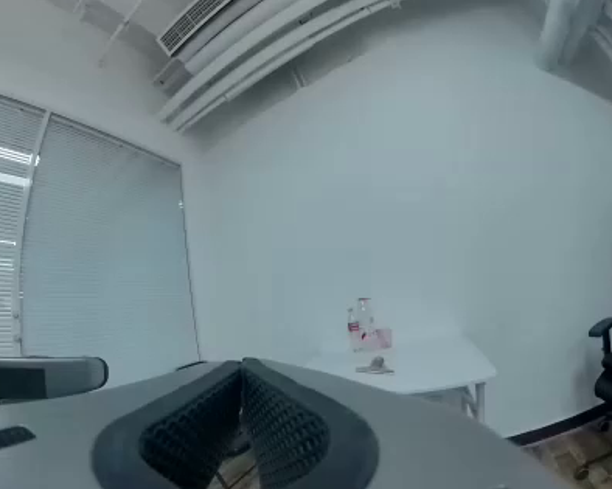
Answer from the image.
Could you tell me how far apart the spot at (376,367) and the bottles at (367,323) really are in metres? Format: JSON
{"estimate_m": 0.40}
Of the spot at (50,93) and the spot at (184,182), is the latter farther from the camera? Format: JSON
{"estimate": true}
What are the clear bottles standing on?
A white table
Could you check if the spot at (445,124) is closer to the camera than 3.1m? Format: JSON
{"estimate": true}
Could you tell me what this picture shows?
A robot gripper's view of a plain white-walled room with a small white table holding clear bottles and a few small items, window blinds on the left, pipes overhead and part of a black chair on the right.
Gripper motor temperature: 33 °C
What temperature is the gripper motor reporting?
33 °C
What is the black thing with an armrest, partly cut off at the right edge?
It looks like an office chair.
Can you tell how far the bottles at (367,323) is from the camera in metres? Format: JSON
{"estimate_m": 1.33}
